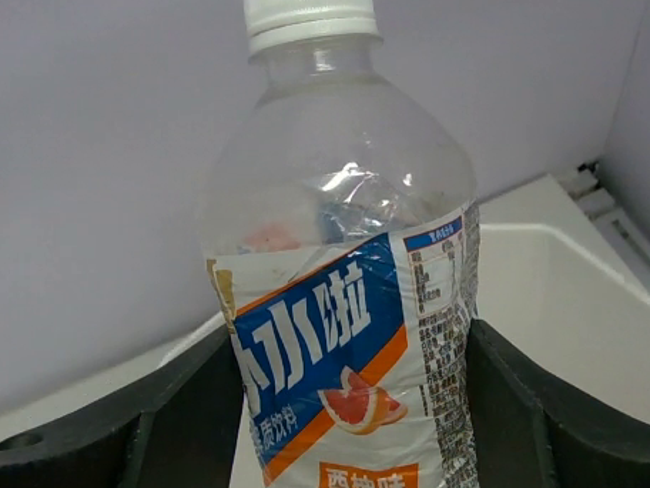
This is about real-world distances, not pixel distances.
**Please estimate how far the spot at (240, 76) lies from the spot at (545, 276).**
23.1 centimetres

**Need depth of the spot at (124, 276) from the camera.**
46.6 centimetres

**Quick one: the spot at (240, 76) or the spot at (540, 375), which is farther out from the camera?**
The spot at (240, 76)

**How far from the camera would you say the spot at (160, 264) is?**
47.0 centimetres

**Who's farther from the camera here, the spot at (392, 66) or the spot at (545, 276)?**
The spot at (392, 66)

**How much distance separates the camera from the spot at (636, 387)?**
21.1 centimetres

